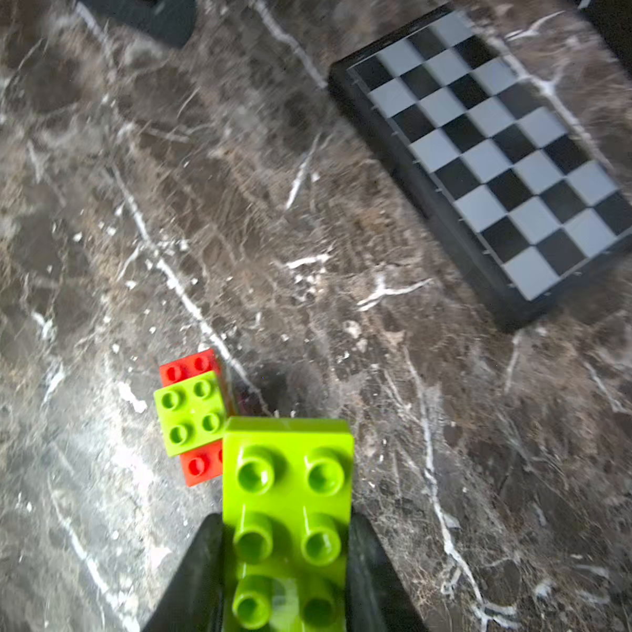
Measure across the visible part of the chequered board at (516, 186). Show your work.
Real size ≈ 26.5 cm
Edges: (393, 35), (584, 270)
Size in the image = √((584 − 393)² + (270 − 35)²) = 303 px
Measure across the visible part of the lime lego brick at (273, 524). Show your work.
Real size ≈ 3.0 cm
Edges: (224, 524), (348, 525)
Size in the image = √((348 − 224)² + (525 − 524)²) = 124 px
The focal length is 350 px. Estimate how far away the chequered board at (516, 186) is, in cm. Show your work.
Distance from the camera = focal length × real size ÷ size in the image = 350 × 26.5 ÷ 303 = 30.6 cm
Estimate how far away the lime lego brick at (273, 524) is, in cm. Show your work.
Distance from the camera = focal length × real size ÷ size in the image = 350 × 3.0 ÷ 124 = 8.5 cm
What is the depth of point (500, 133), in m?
0.316
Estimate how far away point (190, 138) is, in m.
0.352
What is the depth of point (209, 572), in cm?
7.3
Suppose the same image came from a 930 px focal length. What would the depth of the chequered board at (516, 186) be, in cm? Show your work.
Distance from the camera = focal length × real size ÷ size in the image = 930 × 26.5 ÷ 303 = 81.3 cm
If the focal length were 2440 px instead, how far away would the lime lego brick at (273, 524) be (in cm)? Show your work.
Distance from the camera = focal length × real size ÷ size in the image = 2440 × 3.0 ÷ 124 = 59.0 cm
